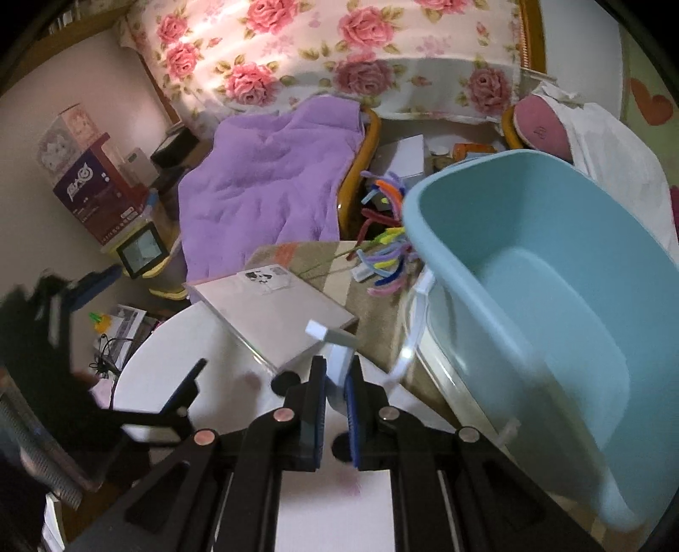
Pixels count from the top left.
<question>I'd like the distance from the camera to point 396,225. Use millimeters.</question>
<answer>270 millimeters.</answer>
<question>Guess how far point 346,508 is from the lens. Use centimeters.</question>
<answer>Looks like 13.7 centimeters.</answer>
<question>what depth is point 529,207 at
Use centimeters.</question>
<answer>About 25.2 centimeters from the camera.</answer>
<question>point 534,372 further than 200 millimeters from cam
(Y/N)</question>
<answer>N</answer>
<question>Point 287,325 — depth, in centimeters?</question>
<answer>I'd estimate 25.5 centimeters.</answer>
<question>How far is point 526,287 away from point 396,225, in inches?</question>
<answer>About 7.5 inches, straight-line.</answer>
